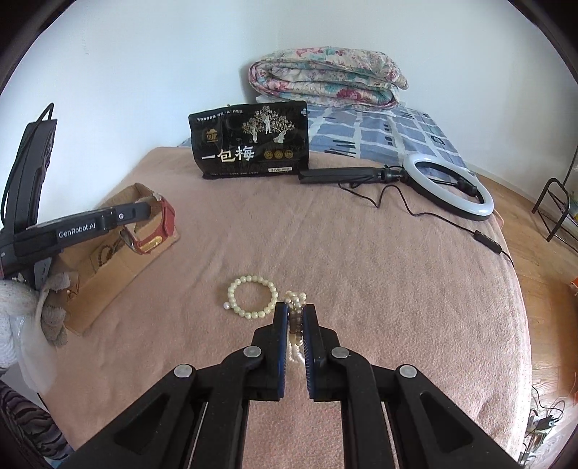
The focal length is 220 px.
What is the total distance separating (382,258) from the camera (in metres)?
0.289

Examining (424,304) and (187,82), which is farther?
(187,82)

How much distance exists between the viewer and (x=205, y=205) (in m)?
0.381

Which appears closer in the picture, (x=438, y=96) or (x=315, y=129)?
(x=315, y=129)

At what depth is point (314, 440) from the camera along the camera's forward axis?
15.1 cm

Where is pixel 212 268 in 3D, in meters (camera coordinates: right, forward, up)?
(-0.105, 0.287, -0.025)

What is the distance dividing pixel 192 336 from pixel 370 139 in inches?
27.25

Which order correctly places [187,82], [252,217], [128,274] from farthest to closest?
[187,82] → [252,217] → [128,274]

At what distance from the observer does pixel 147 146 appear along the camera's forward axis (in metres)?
0.550

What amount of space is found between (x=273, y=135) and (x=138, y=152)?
0.470m

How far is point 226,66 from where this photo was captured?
2.350ft

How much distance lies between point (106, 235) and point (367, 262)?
476mm

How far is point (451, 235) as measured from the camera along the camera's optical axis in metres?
0.313

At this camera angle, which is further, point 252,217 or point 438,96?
point 438,96

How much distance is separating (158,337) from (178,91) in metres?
0.790

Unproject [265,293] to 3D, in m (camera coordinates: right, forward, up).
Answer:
(-0.030, 0.262, -0.051)

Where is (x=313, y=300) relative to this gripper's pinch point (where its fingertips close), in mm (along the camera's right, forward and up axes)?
(26, 122, -21)

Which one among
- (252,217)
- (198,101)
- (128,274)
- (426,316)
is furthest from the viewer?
(198,101)

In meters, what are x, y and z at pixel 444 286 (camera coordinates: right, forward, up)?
(0.211, 0.251, -0.049)

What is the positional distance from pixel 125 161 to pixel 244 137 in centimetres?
41.8

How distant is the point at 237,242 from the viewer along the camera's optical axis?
1.038 feet

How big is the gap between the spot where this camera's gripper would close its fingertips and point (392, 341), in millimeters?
152

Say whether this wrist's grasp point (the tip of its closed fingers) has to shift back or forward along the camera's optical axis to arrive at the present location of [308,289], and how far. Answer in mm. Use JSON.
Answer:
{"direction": "forward", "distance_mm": 132}

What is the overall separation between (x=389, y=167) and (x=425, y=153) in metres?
0.273

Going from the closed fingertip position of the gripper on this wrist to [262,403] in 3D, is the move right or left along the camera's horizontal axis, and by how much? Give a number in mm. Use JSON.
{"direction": "left", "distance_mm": 28}

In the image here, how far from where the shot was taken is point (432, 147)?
0.620 m

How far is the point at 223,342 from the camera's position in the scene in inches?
8.69
